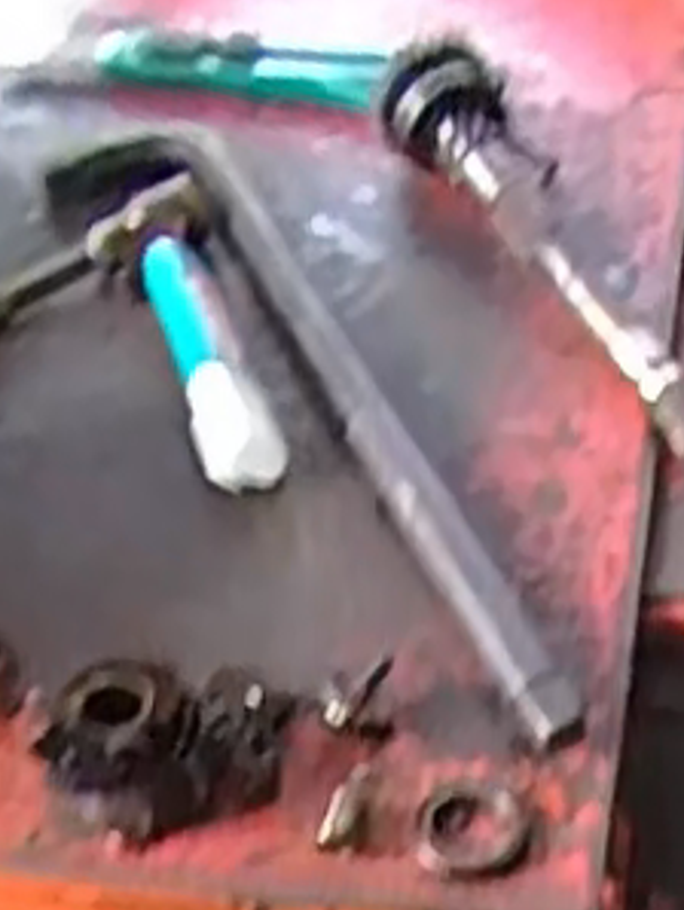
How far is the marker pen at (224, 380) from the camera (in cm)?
53.3
